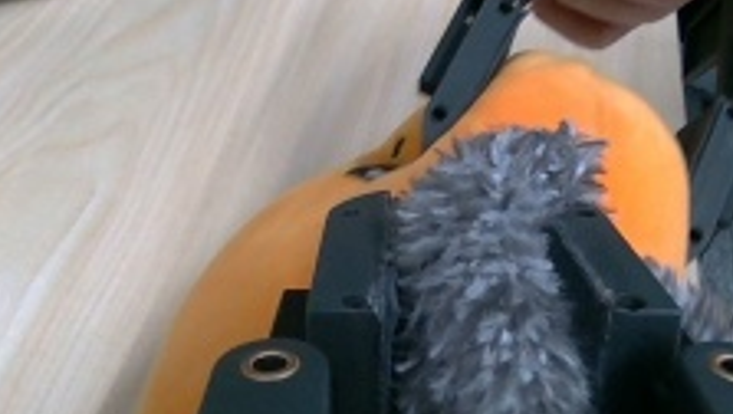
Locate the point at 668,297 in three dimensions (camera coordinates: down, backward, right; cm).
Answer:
(1.0, -7.6, 3.3)

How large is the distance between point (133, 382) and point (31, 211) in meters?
0.07

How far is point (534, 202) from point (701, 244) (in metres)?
0.05

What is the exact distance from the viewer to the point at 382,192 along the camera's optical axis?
11.5 cm

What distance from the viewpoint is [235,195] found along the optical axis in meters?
0.25

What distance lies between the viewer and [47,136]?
0.25m

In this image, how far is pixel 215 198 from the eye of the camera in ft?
0.82

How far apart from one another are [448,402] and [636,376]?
0.066ft

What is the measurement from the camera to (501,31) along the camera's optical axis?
0.489 ft

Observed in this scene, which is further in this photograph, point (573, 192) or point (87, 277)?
point (87, 277)

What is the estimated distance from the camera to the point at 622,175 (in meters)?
0.12

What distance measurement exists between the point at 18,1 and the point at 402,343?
260 millimetres

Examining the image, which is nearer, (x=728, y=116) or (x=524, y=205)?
(x=524, y=205)

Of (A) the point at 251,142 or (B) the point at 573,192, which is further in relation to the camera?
(A) the point at 251,142

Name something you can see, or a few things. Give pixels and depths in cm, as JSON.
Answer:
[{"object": "grey fuzzy cloth", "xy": [497, 353], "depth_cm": 7.9}]

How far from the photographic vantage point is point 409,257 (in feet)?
0.30

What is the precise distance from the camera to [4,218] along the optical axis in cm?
22.7

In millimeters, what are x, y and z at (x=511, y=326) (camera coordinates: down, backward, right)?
(14, -81, 17)
